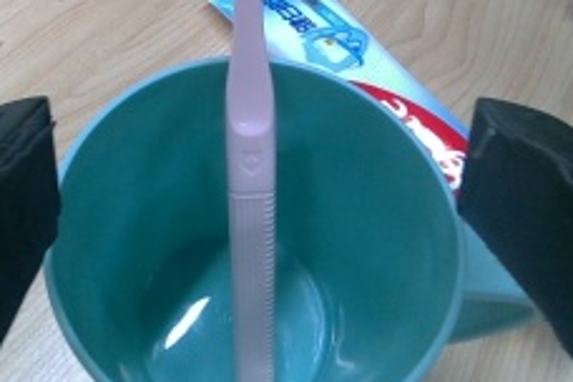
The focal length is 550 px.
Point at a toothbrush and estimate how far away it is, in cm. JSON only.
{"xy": [250, 345], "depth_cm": 16.0}
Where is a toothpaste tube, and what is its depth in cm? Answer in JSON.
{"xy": [317, 36], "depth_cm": 24.3}
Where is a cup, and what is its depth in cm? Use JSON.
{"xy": [393, 282], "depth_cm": 14.7}
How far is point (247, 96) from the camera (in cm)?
13.2
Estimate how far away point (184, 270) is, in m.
0.20
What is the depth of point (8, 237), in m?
0.08
